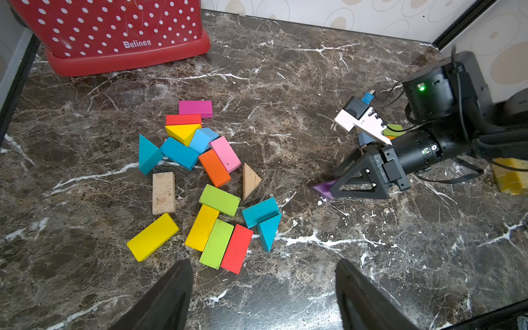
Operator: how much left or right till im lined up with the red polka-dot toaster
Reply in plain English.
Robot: Lining my fingers up with the red polka-dot toaster takes a sideways move of 262 millimetres left.
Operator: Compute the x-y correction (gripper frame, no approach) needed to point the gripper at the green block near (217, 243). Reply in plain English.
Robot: The in-plane displacement from the gripper axis to the green block near (217, 243) amounts to 66 millimetres left and 133 millimetres down.
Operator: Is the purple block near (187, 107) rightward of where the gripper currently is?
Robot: no
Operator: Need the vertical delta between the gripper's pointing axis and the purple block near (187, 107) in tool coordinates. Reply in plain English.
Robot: Relative to where the jaws point in the wrist view, the purple block near (187, 107) is 22 millimetres up.
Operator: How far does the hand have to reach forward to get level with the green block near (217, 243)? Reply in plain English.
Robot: The remaining forward travel before the fingers are even with the green block near (217, 243) is 133 millimetres.
